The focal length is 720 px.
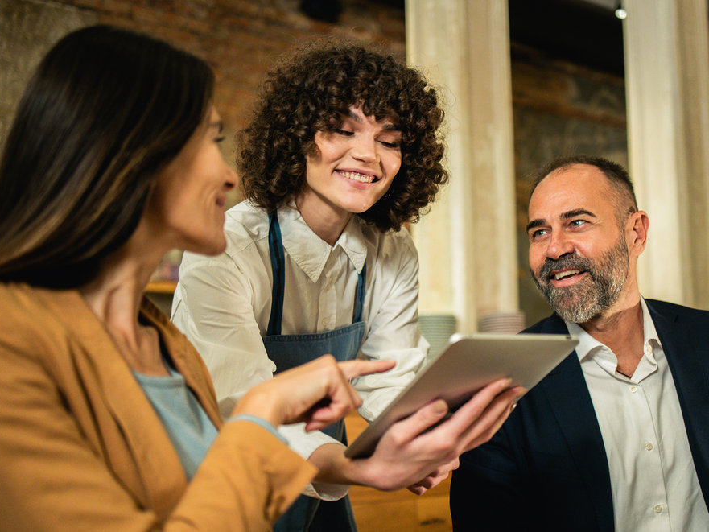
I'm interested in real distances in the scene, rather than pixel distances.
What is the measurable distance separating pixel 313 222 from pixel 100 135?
0.92 meters

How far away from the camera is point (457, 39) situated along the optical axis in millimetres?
3913

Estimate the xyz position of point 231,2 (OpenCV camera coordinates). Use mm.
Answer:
(-868, -1864, 5139)

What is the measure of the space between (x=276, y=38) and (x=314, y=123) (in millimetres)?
3835

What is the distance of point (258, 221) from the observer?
66.3 inches

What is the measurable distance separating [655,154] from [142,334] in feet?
13.5

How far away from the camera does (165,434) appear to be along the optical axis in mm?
853

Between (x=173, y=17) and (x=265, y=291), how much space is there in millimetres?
3898

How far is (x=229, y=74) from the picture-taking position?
5064 mm

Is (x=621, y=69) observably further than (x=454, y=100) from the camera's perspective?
Yes

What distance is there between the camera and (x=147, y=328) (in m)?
1.06

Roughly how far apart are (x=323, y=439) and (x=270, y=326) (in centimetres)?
42

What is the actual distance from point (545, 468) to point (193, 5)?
4.35 metres

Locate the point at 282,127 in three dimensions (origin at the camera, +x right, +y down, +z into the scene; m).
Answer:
(-0.18, -0.35, 1.81)

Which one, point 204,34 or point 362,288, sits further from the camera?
point 204,34

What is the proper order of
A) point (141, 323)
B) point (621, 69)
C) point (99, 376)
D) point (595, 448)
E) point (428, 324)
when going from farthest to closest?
1. point (621, 69)
2. point (428, 324)
3. point (595, 448)
4. point (141, 323)
5. point (99, 376)

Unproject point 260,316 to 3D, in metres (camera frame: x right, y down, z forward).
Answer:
(-0.22, 0.12, 1.67)

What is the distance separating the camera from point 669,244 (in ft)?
14.2

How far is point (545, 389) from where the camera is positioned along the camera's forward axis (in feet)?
5.71

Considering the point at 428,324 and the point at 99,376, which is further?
the point at 428,324

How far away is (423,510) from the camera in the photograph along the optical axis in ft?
7.91

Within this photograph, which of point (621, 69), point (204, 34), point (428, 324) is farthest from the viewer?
point (621, 69)

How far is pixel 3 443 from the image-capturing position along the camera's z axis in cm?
71
